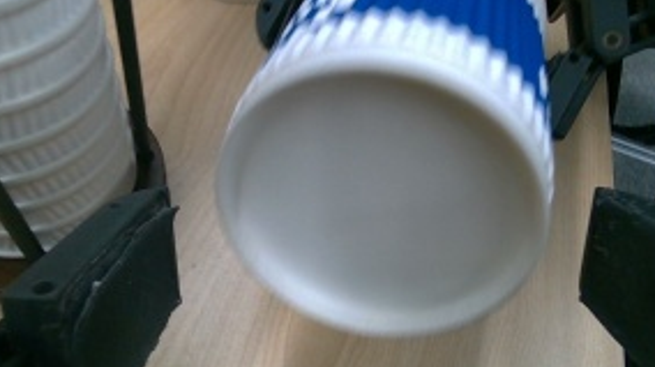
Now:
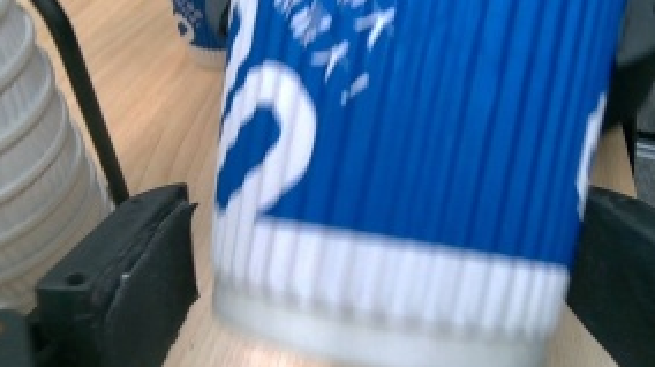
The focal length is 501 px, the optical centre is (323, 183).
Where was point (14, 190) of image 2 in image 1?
[54, 91]
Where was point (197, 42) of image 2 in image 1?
out of view
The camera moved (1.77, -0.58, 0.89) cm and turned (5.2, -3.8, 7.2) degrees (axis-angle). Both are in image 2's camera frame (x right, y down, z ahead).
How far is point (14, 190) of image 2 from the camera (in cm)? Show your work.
Match in image 1: (54, 91)
Lens distortion: small
Corrected for the turn = (54, 91) rotated by (-5.2, 3.8, -7.2) degrees = (91, 170)
Disparity in x = 91 - 14 = 77 px
Pixels from centre = 91 - 323 = -232 px
Depth = (focal length · move right - pixels from centre · move ahead) / disparity = (501 · 1.77 - (-232) · 0.89) / 77 = (886.77 - (-206.48)) / 77 = 1093.25 / 77 = 14.2 cm
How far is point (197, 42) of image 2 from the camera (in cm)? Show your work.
Match in image 1: out of view, so can't triangulate
Estimated depth ≈ 32.1 cm
